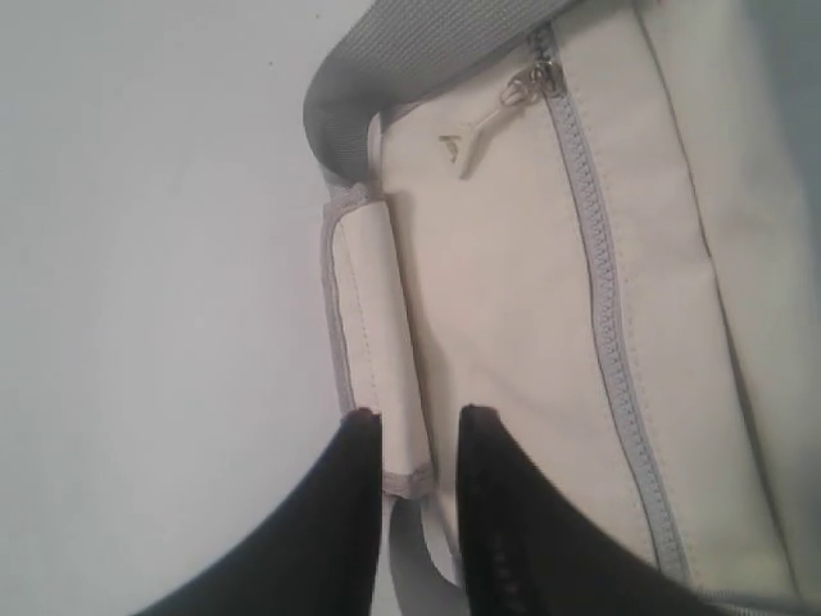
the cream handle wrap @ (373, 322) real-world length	5 in.
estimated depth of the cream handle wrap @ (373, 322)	10 in.
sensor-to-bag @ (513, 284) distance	9 in.
